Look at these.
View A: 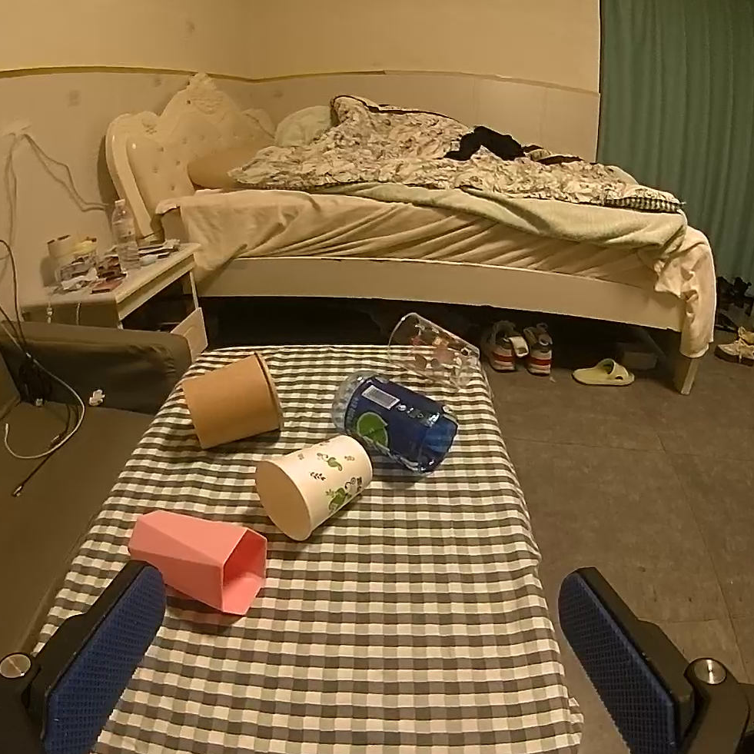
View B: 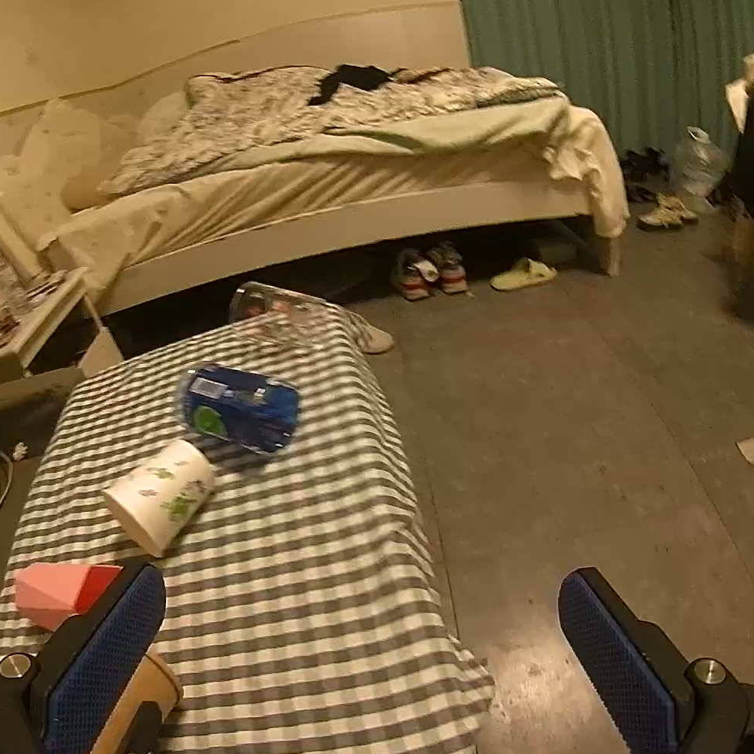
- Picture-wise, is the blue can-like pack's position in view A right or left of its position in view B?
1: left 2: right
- 2
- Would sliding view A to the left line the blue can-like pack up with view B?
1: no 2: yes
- 2
